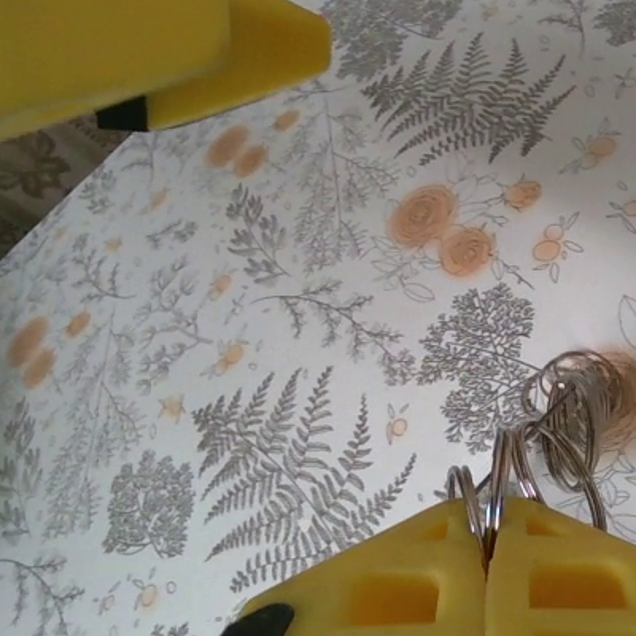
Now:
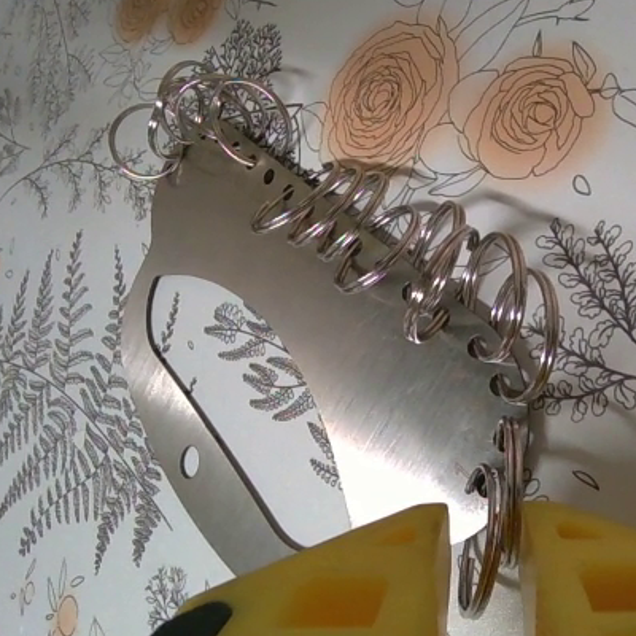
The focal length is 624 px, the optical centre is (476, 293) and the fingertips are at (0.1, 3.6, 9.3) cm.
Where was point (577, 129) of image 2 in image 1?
out of view
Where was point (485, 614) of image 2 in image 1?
out of view
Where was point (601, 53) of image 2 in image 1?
out of view
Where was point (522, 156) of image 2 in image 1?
out of view
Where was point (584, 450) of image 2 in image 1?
out of view
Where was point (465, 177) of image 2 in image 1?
out of view
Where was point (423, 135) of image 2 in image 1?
[629, 439]
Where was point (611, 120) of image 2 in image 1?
out of view
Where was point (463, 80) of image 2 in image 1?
out of view
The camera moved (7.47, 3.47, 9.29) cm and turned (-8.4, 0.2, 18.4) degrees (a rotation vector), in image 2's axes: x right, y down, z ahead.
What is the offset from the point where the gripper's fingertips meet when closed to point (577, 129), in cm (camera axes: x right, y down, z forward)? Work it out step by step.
Match in image 1: out of view, so can't triangulate
Estimated depth ≈ 11.5 cm
Right of the camera = (x - centre x) × depth / focal length = (577 - 476) × 11.5 / 624 = 1.9 cm
Down from the camera = (y - centre y) × depth / focal length = (129 - 293) × 11.5 / 624 = -3.0 cm
Offset = (right, down, depth) - fingertips = (1.9, -3.0, 11.5) - (0.1, 3.6, 9.3) = (1.8, -6.6, 2.2) cm
Between the fingers? no
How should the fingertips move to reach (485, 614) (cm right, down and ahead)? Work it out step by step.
Match in image 1: out of view, so can't triangulate
Estimated depth ≈ 10.4 cm
Right of the camera = (x - centre x) × depth / focal length = (485 - 476) × 10.4 / 624 = 0.2 cm
Down from the camera = (y - centre y) × depth / focal length = (614 - 293) × 10.4 / 624 = 5.4 cm
Offset = (right, down, depth) - fingertips = (0.2, 5.4, 10.4) - (0.1, 3.6, 9.3) = (0.1, 1.8, 1.1) cm
Between the fingers? no
